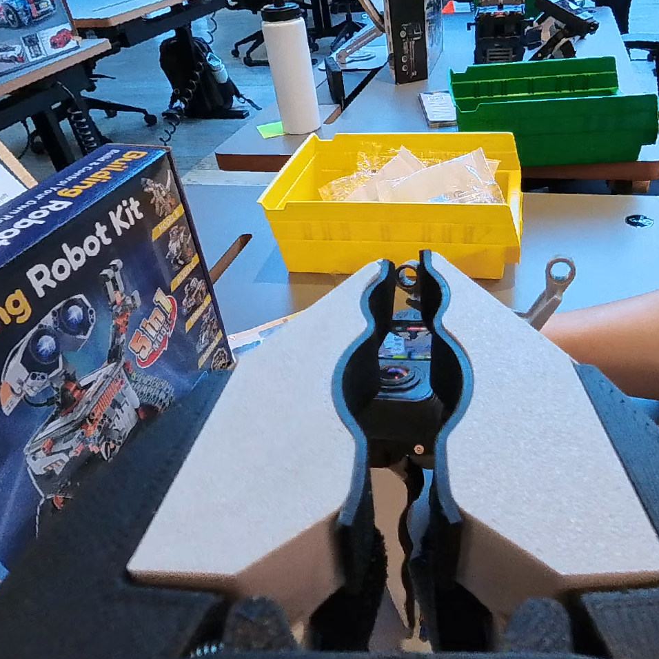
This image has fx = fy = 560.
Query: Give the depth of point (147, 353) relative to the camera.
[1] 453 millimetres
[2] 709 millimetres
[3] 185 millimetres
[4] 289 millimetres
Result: 1
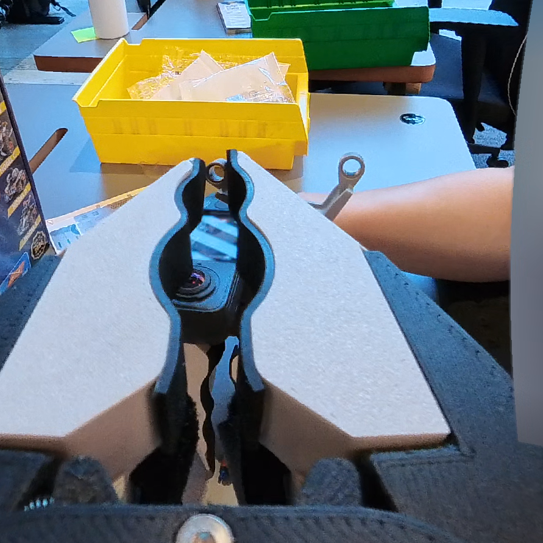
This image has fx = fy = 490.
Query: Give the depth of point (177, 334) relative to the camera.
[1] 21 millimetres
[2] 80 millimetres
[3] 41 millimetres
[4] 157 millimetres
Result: 2
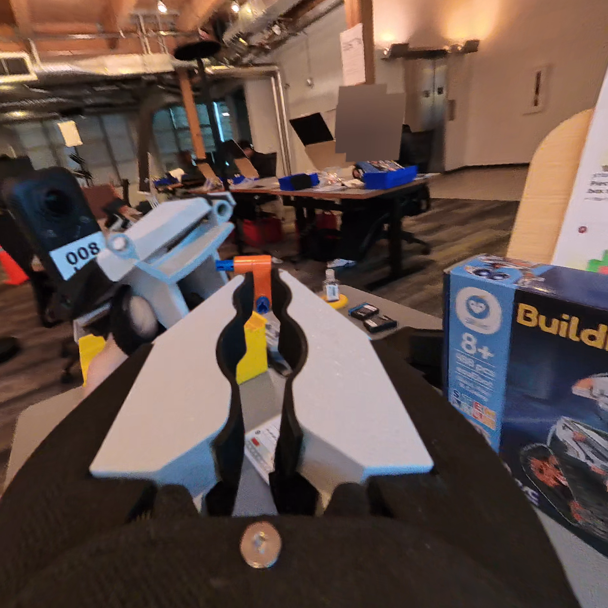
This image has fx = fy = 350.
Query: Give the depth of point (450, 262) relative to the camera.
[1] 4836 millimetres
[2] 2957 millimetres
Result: 2
